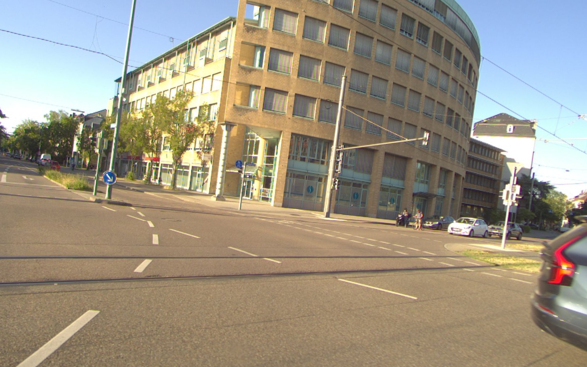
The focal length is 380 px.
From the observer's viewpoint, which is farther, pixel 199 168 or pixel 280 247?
pixel 199 168

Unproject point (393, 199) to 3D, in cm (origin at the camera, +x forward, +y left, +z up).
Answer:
(4308, -1104, -171)

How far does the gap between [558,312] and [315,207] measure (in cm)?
3358

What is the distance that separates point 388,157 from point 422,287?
35.4m

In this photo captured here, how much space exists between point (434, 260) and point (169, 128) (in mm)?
35619

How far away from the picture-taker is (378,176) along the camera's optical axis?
4036 cm

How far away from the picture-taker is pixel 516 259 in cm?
1712

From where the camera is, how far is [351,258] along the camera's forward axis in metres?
10.6

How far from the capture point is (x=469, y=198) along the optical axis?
82.0m

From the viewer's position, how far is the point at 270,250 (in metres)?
10.0

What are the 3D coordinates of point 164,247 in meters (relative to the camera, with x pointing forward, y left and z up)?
(8.30, 2.88, -1.38)

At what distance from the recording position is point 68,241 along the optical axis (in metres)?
7.42

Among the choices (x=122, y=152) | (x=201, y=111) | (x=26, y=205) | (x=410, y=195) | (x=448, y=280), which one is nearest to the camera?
(x=448, y=280)

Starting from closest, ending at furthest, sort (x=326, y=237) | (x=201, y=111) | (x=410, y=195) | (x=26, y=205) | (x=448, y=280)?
1. (x=448, y=280)
2. (x=26, y=205)
3. (x=326, y=237)
4. (x=201, y=111)
5. (x=410, y=195)

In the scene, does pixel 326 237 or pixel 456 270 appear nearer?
pixel 456 270

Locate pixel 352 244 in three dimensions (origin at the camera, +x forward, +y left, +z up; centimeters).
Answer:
(1400, -212, -215)

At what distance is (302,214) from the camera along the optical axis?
3254cm

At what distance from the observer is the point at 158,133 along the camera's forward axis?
4898 centimetres

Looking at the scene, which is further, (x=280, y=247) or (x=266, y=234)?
(x=266, y=234)

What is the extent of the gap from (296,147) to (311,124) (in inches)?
248

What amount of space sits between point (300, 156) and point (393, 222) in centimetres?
1158

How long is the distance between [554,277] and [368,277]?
4.35 metres

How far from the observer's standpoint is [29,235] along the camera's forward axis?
757cm
